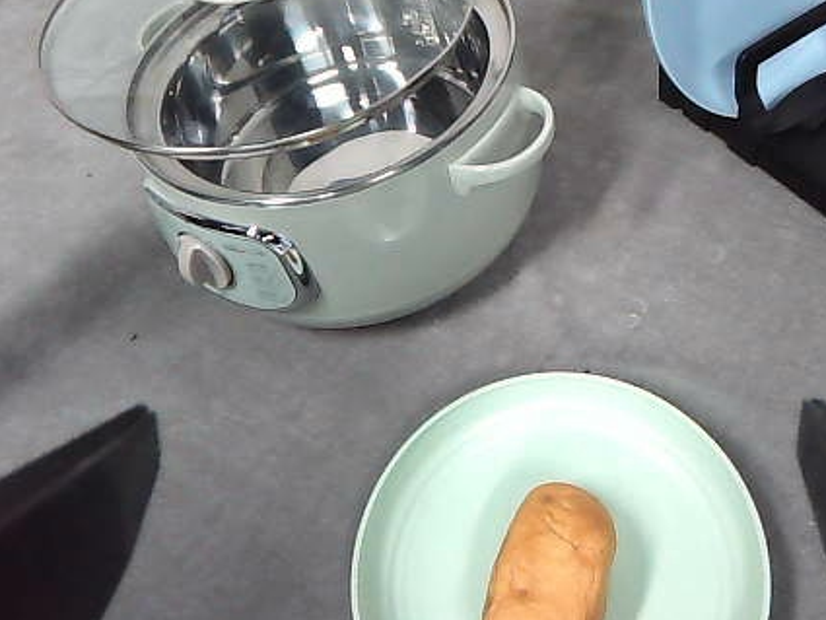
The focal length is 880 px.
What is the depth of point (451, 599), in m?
0.438
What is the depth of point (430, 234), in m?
0.490
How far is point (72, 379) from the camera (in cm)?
57.1
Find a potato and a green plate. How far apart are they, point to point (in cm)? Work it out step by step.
Potato: pixel (550, 572), depth ~ 39.1 cm
Green plate: pixel (688, 582), depth ~ 42.6 cm
Difference across the image ~ 7.2 cm
Depth difference = 42.6 - 39.1 = 3.5 cm
Total distance = sqrt(difference across the image**2 + depth difference**2) = sqrt(7.2**2 + 3.5**2) = 8.0 cm
